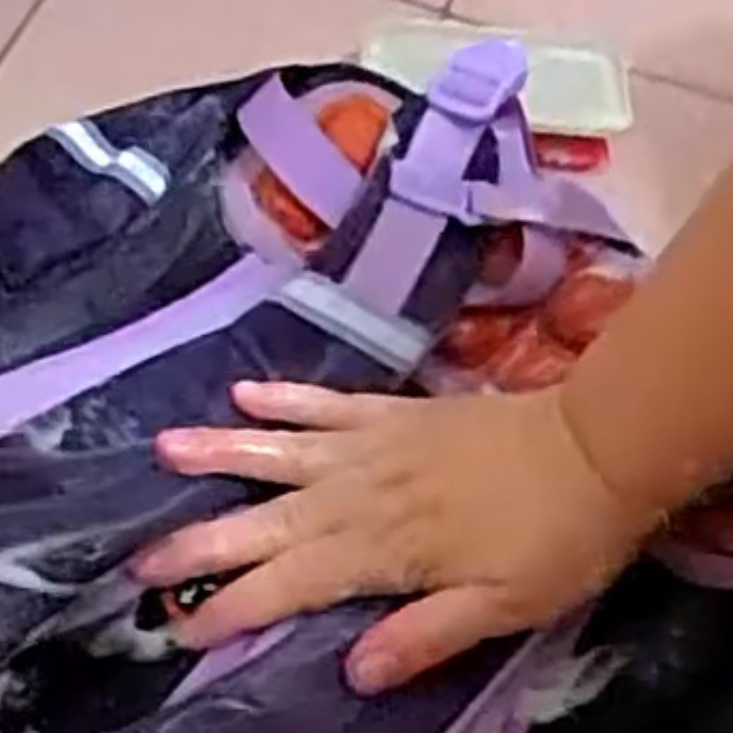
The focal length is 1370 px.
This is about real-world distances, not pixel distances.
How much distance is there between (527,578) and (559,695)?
0.063 m

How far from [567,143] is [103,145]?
0.771 feet

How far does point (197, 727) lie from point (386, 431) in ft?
0.425

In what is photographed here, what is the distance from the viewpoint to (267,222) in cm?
57.6

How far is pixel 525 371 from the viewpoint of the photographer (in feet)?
1.836

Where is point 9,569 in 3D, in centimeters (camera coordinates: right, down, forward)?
(-10.9, 6.2, 40.7)

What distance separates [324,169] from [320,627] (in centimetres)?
21.0

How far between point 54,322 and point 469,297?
167mm

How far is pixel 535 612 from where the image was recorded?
0.448 meters

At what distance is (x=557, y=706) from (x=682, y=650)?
51mm

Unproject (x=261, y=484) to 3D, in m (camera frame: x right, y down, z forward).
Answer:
(-0.037, 0.041, 0.472)

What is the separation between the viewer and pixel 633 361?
41.1 cm

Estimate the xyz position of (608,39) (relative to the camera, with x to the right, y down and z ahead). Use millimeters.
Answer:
(155, -213, 943)

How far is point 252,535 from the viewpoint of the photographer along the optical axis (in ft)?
1.515

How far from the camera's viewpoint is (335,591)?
0.456 m

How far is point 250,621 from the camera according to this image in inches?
17.84

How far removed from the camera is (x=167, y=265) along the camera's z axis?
0.551 m

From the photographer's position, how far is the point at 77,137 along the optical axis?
573 mm
